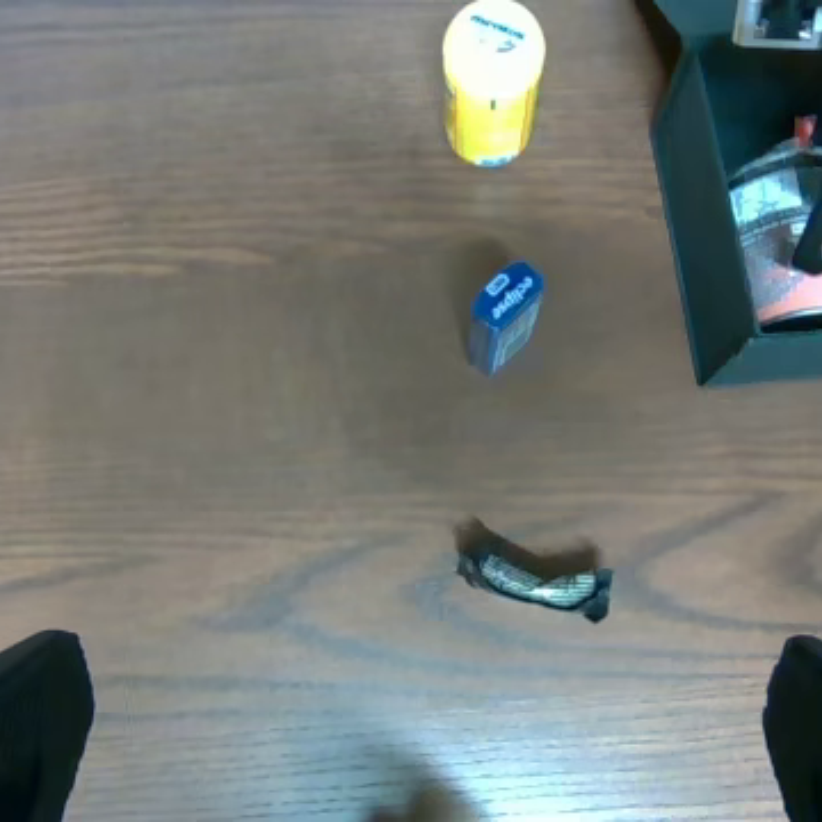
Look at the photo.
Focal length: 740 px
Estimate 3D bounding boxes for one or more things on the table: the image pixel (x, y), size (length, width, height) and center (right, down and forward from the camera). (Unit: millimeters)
1. small blue box: [505, 311], [41, 25, 78], [52, -46, 415] mm
2. black wrapped candy: [574, 581], [85, 38, 32], [66, 85, 400] mm

